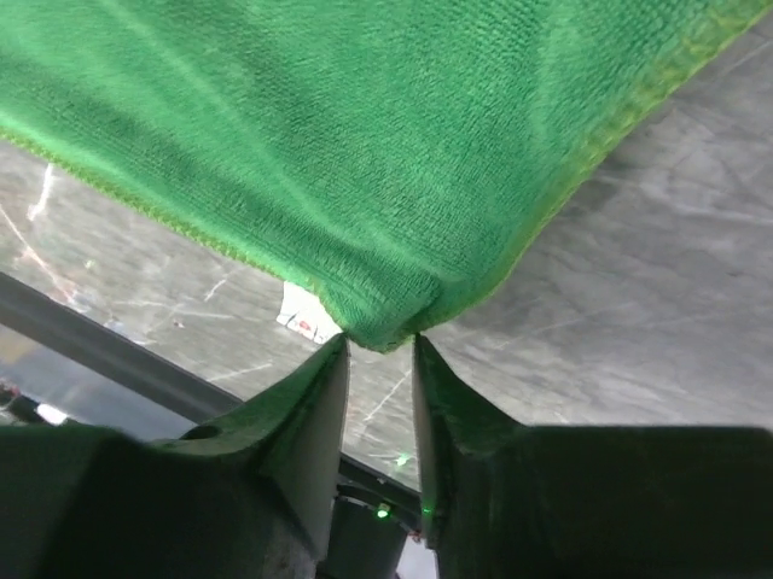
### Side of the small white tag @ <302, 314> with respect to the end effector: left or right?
left

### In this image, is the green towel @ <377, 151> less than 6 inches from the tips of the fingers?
yes

